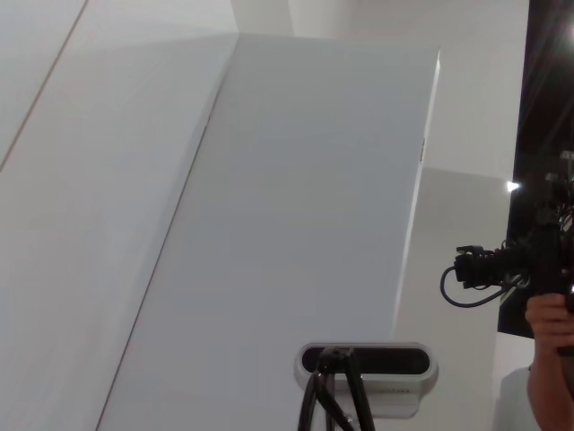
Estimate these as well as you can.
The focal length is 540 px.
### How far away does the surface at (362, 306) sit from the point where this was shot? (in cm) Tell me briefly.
Around 79.1 centimetres.

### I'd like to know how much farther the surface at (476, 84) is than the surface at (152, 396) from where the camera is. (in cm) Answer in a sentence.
It's 142.5 centimetres farther away.

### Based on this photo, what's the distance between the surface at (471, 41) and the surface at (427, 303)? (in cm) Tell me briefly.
About 119.6 centimetres apart.

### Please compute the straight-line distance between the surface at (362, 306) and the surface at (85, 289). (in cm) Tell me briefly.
Estimated: 37.8 centimetres.

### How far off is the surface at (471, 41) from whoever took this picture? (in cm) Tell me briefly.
Roughly 231.1 centimetres.

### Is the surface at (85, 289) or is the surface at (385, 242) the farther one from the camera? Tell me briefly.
The surface at (385, 242), I'd say.

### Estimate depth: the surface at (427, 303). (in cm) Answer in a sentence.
It's roughly 177.1 centimetres from the lens.

